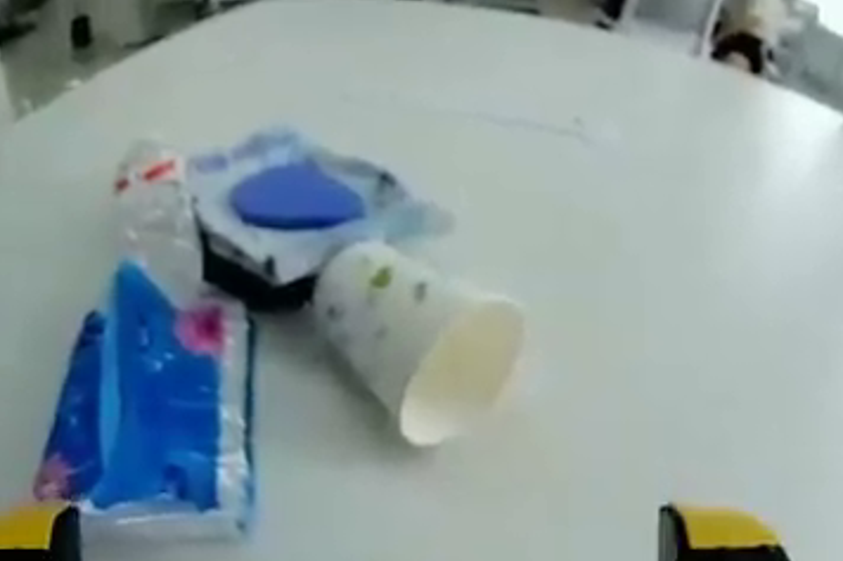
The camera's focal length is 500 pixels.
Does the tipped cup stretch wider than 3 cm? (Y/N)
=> Y
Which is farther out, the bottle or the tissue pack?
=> The bottle
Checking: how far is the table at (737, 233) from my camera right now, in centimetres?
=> ~32.7 cm
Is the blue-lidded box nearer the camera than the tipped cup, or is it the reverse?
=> The tipped cup
